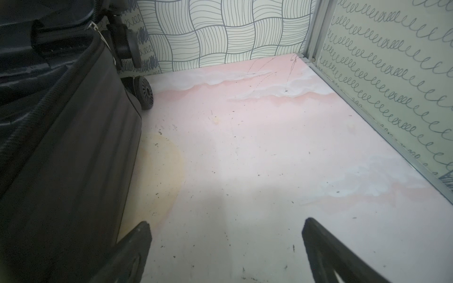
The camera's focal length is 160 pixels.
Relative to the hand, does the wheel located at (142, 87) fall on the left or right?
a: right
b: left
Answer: b
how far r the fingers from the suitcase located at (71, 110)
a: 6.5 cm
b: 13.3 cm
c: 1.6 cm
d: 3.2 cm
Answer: b
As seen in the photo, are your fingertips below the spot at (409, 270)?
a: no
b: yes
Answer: a
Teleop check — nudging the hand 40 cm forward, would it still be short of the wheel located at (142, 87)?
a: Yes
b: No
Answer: b
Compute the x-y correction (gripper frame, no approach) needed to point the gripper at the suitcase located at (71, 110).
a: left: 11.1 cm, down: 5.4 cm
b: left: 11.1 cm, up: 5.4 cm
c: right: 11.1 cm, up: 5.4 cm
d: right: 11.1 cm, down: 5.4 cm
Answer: b
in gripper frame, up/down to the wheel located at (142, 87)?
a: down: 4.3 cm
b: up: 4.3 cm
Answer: b
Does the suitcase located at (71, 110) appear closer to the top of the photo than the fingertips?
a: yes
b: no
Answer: a
